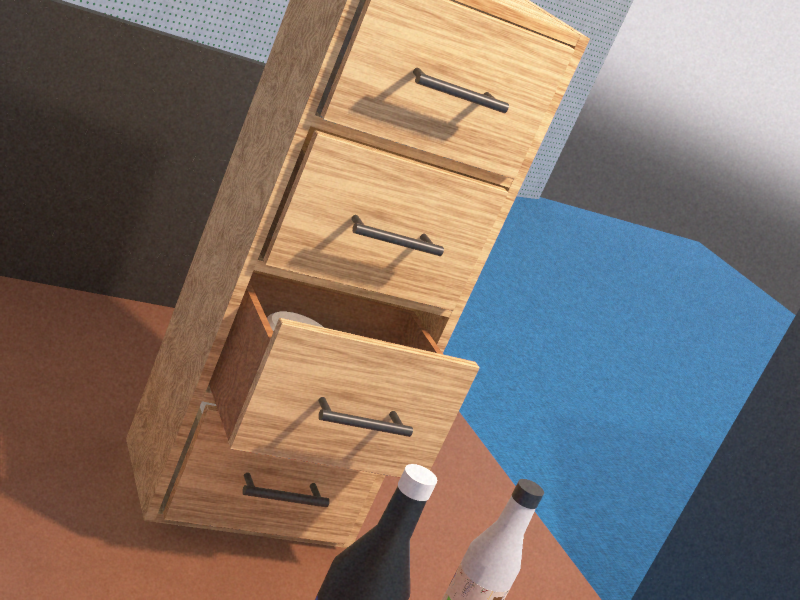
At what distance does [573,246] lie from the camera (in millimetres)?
5936

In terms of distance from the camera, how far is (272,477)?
1345 mm

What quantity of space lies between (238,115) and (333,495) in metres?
0.632

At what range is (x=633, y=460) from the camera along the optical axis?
3.802m

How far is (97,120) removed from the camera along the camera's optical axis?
5.457 ft

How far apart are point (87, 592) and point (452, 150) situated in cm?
57.7

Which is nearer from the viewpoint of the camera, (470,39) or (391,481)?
(470,39)

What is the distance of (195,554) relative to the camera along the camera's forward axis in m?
1.313

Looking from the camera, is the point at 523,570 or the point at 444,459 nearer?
the point at 523,570

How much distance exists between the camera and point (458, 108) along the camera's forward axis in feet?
3.941

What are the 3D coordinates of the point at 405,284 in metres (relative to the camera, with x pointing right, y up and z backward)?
(0.006, 0.017, -1.280)

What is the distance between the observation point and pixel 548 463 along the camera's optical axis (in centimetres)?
352.5

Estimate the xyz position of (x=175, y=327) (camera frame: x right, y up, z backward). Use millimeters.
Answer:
(-261, -32, -1384)

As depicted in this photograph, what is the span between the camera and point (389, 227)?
1.241 m

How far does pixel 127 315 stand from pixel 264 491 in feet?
1.836

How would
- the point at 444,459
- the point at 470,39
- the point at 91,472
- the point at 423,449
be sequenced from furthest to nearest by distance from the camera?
the point at 444,459 → the point at 91,472 → the point at 423,449 → the point at 470,39

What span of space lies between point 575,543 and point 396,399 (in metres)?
2.047
